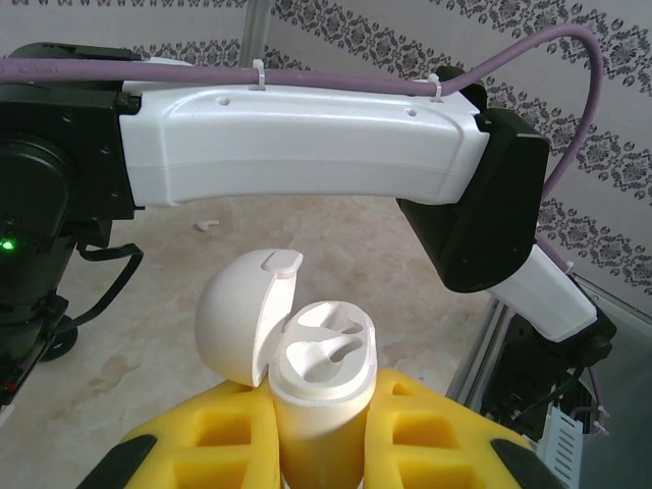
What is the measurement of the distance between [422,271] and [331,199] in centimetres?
20.1

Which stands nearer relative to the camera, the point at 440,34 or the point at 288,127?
the point at 288,127

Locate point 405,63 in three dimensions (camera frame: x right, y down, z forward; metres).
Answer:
(0.164, -0.348, 0.752)

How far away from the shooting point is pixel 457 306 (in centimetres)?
58.9

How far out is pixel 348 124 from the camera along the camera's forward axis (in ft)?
0.627

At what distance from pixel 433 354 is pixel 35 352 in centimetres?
41.9

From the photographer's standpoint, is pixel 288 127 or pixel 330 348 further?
pixel 288 127

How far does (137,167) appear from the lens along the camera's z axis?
6.91 inches

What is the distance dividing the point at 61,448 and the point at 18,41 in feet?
1.797

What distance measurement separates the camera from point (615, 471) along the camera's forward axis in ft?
1.491

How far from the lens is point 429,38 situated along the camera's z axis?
27.97 inches

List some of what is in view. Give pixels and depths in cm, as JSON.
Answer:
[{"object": "hinged lid", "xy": [238, 317], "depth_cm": 7.0}, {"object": "charging case", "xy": [318, 413], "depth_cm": 7.0}]

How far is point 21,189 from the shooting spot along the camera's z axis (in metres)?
0.156

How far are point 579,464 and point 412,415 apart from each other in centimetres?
51.2

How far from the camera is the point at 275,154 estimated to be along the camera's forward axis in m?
0.193

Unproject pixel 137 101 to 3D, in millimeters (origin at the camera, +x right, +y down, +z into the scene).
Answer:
(-76, -61, 166)

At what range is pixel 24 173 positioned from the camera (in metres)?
0.152

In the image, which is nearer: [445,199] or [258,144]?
[258,144]
